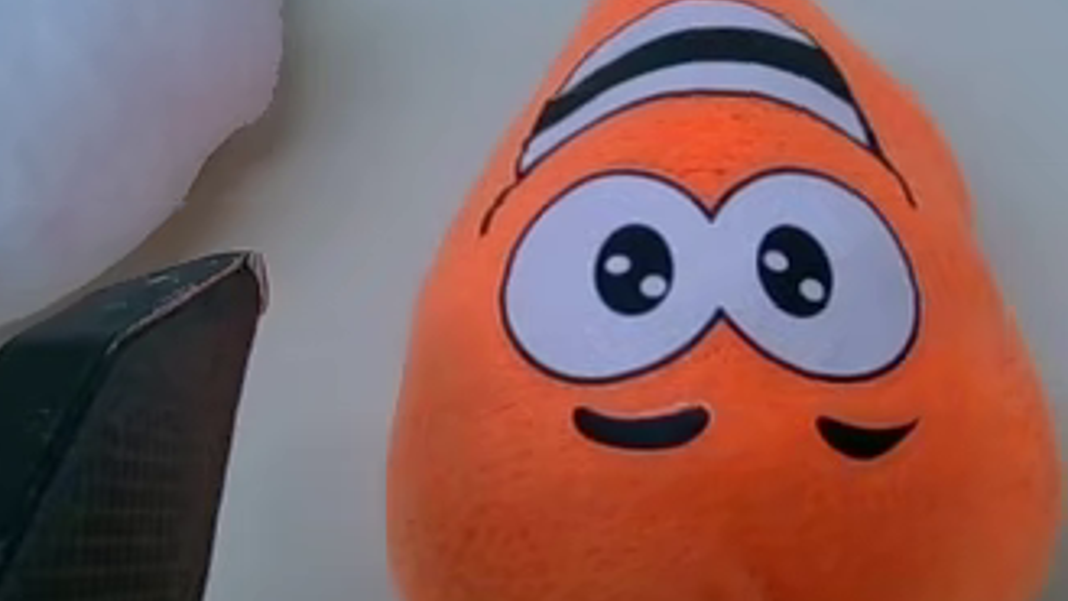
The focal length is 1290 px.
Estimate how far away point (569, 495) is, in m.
0.106
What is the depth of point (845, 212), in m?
0.121
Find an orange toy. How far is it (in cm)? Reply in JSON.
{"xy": [728, 475], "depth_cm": 10.5}
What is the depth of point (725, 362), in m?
0.110
